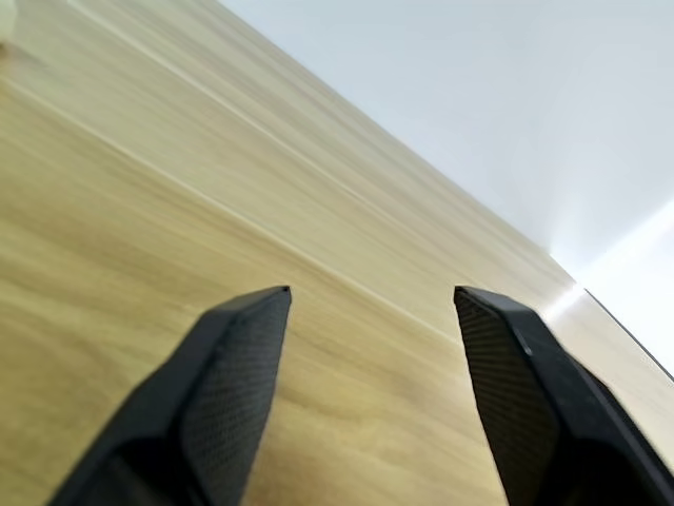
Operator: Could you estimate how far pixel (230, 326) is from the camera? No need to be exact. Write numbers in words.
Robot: Seven centimetres.
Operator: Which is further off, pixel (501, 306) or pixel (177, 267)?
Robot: Pixel (177, 267).
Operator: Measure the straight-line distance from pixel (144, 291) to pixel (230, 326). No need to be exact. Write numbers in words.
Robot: Six centimetres.
